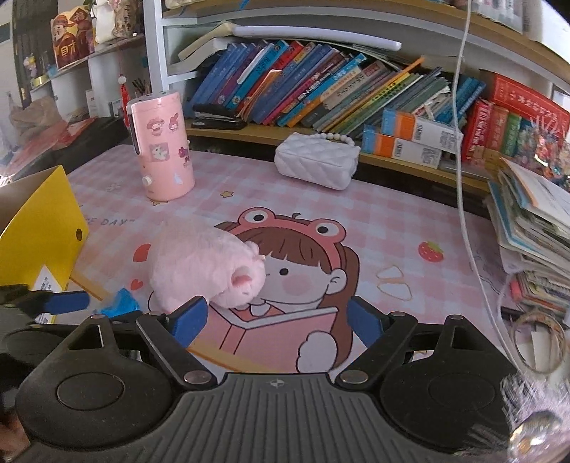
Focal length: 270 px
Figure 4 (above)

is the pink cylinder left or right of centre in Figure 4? left
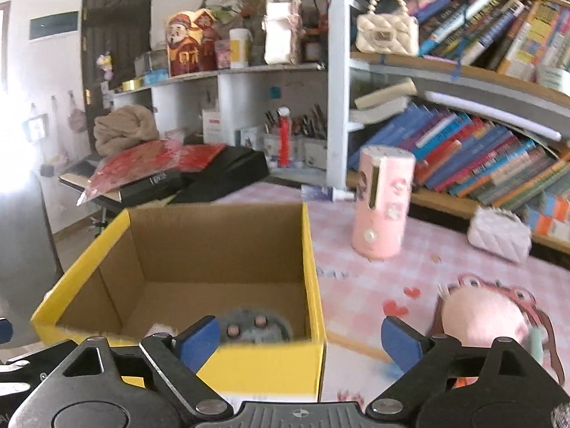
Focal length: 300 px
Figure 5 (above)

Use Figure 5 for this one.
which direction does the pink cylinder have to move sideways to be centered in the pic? left
